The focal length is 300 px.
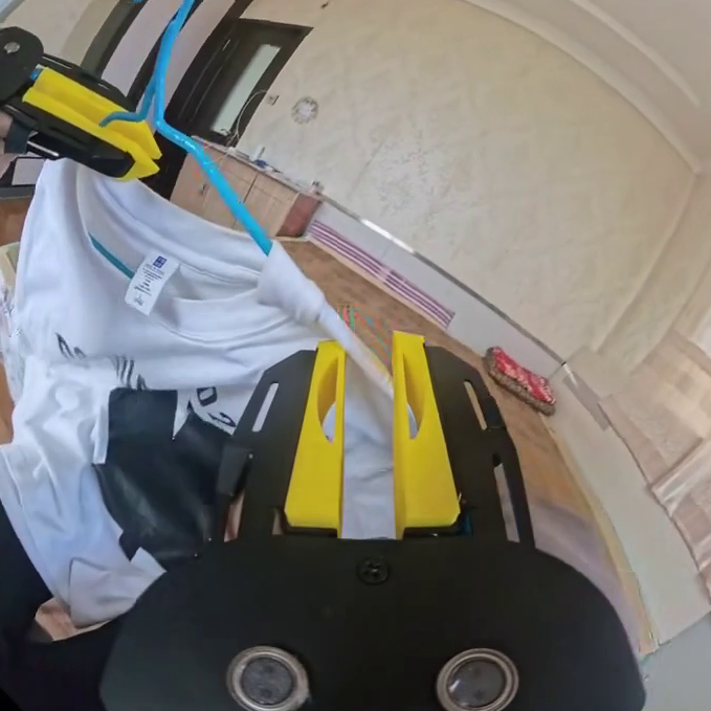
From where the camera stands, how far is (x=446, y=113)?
1.894 m

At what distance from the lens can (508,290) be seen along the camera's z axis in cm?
223.6

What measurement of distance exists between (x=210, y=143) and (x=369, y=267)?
6.028 ft

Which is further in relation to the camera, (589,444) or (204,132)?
(204,132)

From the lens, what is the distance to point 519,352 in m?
2.348

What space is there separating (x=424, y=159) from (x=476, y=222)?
68.8cm

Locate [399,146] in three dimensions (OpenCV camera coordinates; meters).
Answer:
(0.348, -1.759, 2.092)

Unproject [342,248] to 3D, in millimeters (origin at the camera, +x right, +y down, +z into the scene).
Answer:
(-116, -922, 2454)

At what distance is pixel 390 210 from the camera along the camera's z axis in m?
2.290

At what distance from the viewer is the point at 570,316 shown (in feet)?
7.029

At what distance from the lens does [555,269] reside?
2068mm

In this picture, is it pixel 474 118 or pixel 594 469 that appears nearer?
pixel 594 469

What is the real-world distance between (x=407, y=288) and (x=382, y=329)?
3.172 ft

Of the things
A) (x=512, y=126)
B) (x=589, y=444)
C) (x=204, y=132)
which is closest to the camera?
(x=589, y=444)

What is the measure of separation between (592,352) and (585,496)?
1.467 meters

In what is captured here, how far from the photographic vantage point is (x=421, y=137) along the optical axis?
202.3cm

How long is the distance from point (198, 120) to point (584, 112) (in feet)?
13.256

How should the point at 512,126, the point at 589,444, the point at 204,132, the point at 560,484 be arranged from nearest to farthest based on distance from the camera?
the point at 560,484 < the point at 589,444 < the point at 512,126 < the point at 204,132

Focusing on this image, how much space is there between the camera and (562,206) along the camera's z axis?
1.884m

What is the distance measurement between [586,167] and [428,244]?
5.315ft

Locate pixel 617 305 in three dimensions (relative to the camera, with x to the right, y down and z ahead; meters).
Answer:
(2.345, -0.431, 1.975)

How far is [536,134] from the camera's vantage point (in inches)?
68.51

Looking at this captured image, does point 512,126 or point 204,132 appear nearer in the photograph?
point 512,126
